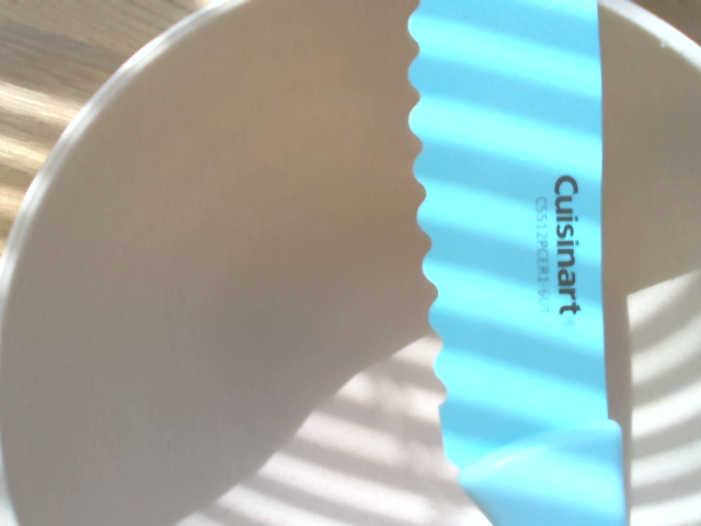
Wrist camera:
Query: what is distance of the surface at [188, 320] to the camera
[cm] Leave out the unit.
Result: 19.8
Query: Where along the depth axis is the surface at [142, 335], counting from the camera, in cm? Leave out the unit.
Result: 18.6
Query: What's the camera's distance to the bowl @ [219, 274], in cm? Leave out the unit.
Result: 20.2
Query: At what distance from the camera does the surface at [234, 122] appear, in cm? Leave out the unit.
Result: 17.6
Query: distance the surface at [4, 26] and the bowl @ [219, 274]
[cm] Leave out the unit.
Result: 11.9
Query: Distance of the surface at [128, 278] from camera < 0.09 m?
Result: No
